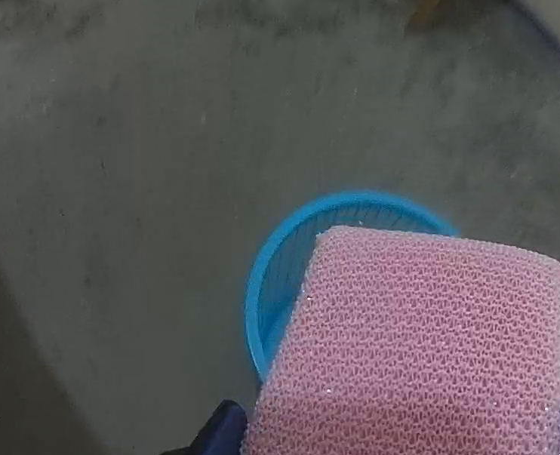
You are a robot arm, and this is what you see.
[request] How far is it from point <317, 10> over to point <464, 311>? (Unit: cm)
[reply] Approximately 87.6 cm.
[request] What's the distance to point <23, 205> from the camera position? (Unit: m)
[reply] 0.603 m.
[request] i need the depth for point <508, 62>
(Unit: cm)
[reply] Roughly 92.7 cm from the viewpoint.
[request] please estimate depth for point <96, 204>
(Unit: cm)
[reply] Maybe 62.4 cm.
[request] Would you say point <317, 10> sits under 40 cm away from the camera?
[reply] No.
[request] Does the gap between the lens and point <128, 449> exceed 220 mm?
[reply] Yes.
